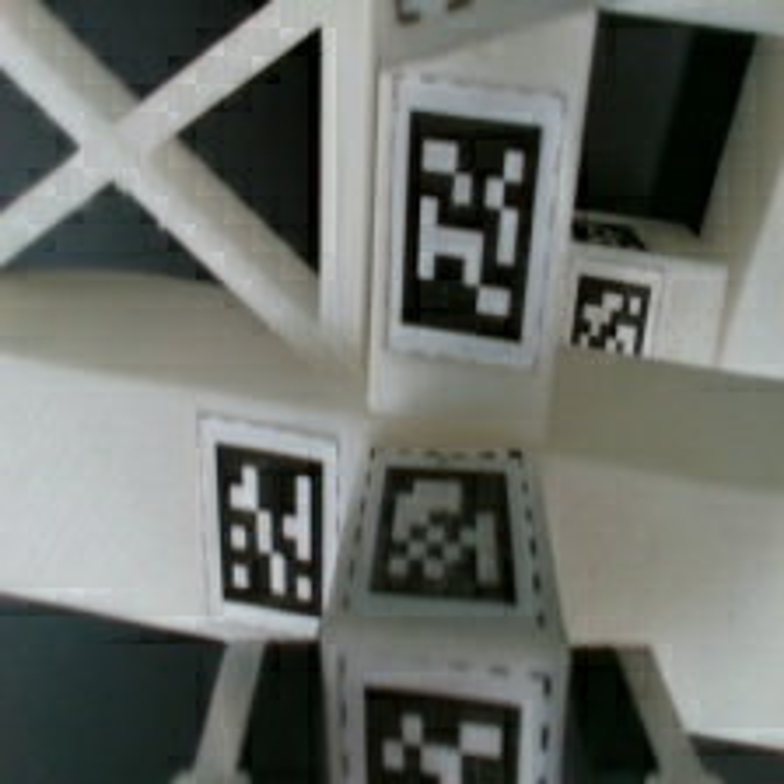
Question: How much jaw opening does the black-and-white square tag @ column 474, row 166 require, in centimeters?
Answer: approx. 2.4 cm

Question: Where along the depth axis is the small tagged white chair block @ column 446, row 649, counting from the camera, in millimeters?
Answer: approx. 63 mm

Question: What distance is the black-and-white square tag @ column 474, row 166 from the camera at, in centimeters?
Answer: approx. 8.3 cm

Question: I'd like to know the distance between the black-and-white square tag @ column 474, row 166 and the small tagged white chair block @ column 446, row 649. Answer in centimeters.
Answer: approx. 4.1 cm

